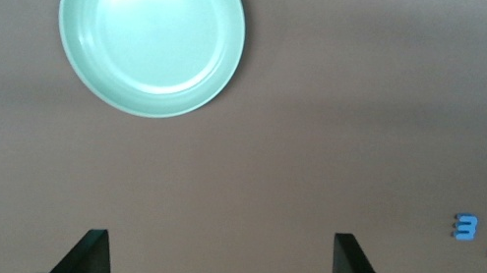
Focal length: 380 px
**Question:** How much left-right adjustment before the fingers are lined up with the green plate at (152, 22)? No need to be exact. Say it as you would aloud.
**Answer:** left by ten centimetres

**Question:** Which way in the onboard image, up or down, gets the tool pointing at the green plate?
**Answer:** up

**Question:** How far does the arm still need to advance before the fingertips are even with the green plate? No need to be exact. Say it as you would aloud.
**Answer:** twenty-eight centimetres

